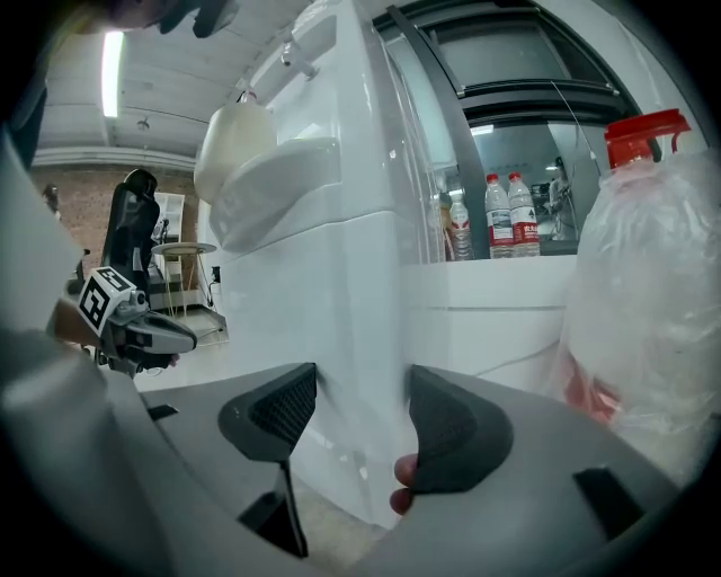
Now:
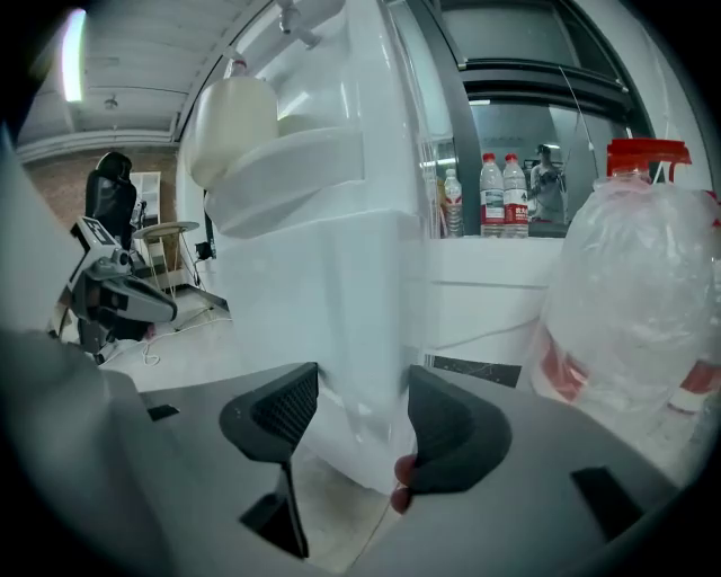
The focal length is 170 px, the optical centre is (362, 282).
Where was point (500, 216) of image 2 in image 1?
[509, 237]
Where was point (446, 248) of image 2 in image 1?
[453, 271]
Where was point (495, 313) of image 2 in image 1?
[511, 340]
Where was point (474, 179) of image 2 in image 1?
[480, 202]
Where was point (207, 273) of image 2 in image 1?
[219, 295]
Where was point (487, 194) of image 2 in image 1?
[493, 215]
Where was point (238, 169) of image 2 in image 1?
[228, 180]
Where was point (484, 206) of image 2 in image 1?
[492, 228]
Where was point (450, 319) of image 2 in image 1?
[461, 348]
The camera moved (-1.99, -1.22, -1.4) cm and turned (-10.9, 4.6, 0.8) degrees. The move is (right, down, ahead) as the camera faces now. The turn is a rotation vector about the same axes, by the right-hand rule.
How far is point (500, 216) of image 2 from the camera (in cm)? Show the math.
Match in image 1: (509, 237)
Lens distortion: too large to triangulate
Depth by eye ≈ 33.7 cm
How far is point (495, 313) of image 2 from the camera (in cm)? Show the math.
Match in image 1: (511, 340)
Lens distortion: too large to triangulate
Depth by eye ≈ 30.0 cm
